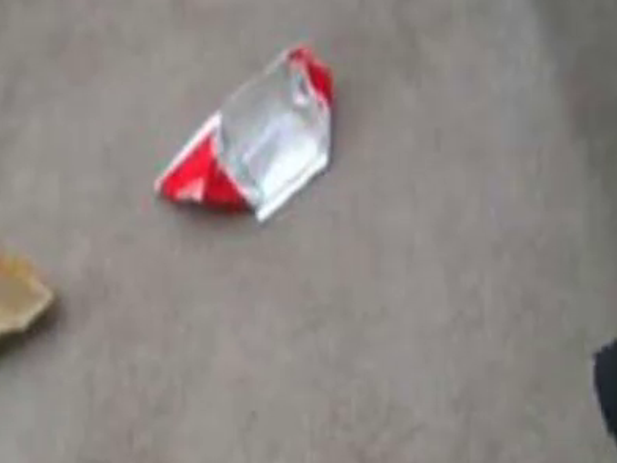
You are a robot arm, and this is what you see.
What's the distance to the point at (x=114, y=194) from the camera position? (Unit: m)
About 0.664 metres from the camera.
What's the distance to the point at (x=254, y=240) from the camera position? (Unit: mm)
Its depth is about 609 millimetres.
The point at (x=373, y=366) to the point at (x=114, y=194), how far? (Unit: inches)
Approximately 10.6 inches.
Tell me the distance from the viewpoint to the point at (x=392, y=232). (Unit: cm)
The point at (x=392, y=232) sits about 59.1 centimetres away.
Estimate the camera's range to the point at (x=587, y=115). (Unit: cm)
Depth: 62.0 centimetres.
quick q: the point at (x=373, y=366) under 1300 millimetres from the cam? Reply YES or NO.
YES
